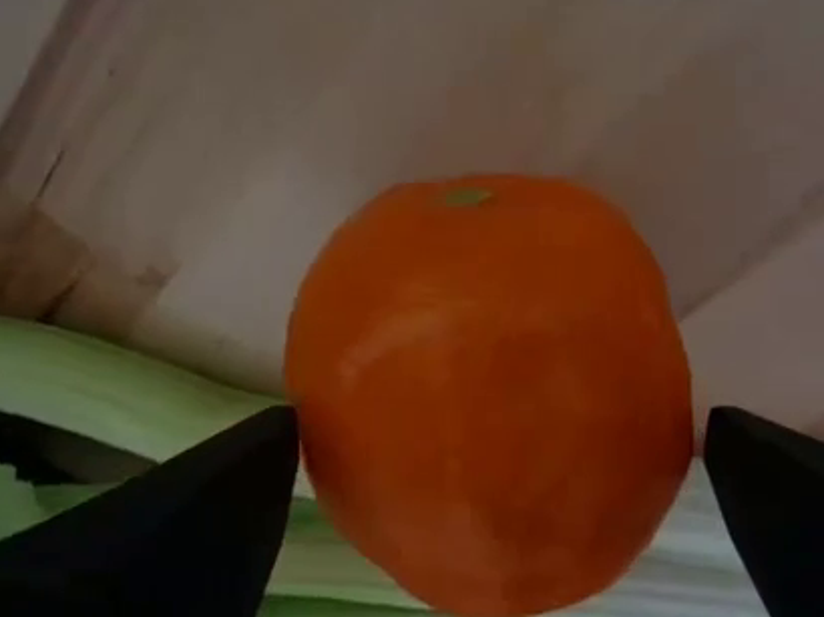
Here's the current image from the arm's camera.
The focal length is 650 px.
**Quick one: lateral offset from the jaws to the orange located at (487, 392)? Use centimeters. Return JSON. Use signs: + is right.**
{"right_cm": -0.5}

**Vertical offset of the orange located at (487, 392) w.r.t. gripper axis, tool frame. Use centimeters. Return JSON. Positive means down.**
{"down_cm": -1.5}

